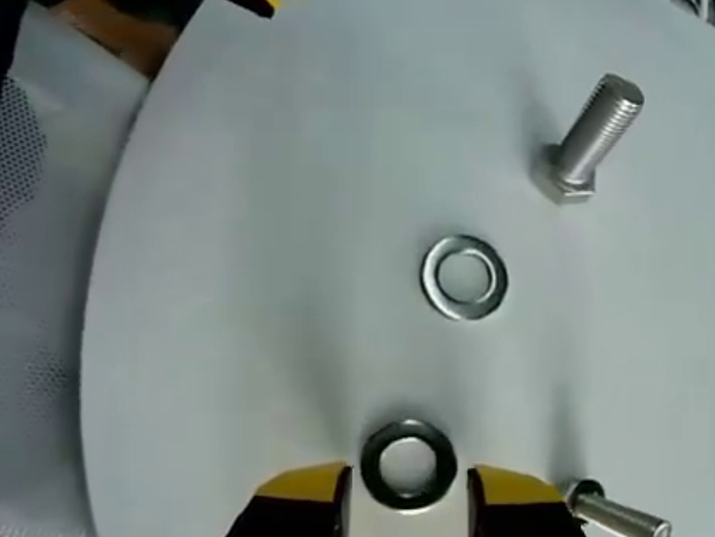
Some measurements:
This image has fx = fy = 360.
what is distance of the small upright bolt at [619, 518] to the camera
Answer in a sentence.
The camera is 71 millimetres from the small upright bolt at [619, 518].
Compute the depth difference, the spot at [657, 191] minus the darker washer at [406, 463]. Tell me briefly.
Roughly 35 millimetres.
please estimate depth for the spot at [475, 202]
Tell me briefly.
Close to 154 millimetres.
How far does the large upright bolt at [590, 141] lie from the point of view of this shot? Answer in a sentence.
Its depth is about 119 millimetres.
I'd like to know the distance between the darker washer at [406, 463] and the bright washer at [466, 272]. Tell me briefly.
About 78 millimetres apart.
How far away from the viewer does the bright washer at [466, 272] sit? Answer in a sentence.
It's about 142 millimetres away.
i need the depth for the spot at [268, 398]
Tell me briefly.
About 131 millimetres.
